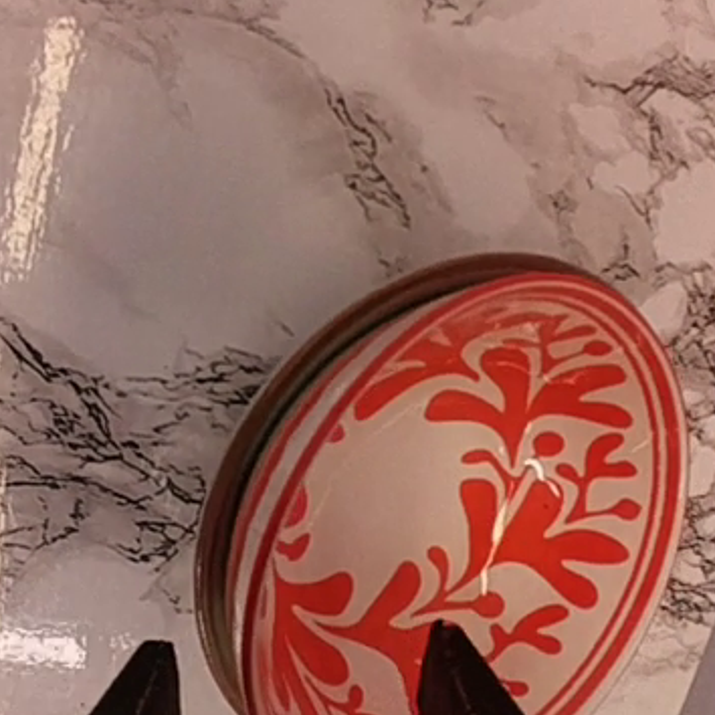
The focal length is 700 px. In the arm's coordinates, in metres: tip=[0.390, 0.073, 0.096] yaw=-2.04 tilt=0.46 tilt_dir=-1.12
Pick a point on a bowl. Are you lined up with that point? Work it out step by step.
Bowl: pixel (465, 455)
Spot straight below the gripper: (265, 625)
Gap right in the image ~ 0.063 m
Gap up in the image ~ 0.011 m
Image right, in the arm's axes = (cos(yaw), sin(yaw)) = (cos(-2.04), sin(-2.04)) = (-0.452, -0.892)
Image up, in the arm's axes = (-sin(yaw), cos(yaw)) = (0.892, -0.452)
Move = gap right * image right + gap up * image up = 0.063 * (-0.452, -0.892) + 0.011 * (0.892, -0.452) = (-0.019, -0.061) m
Goal = tip + move = (0.390, 0.073) + (-0.019, -0.061) = (0.371, 0.012) m
Length of the move = sqrt((-0.019)**2 + (-0.061)**2) = 0.064 m
Lined up (within 0.02 m)? 0.064 >= 0.02, so no
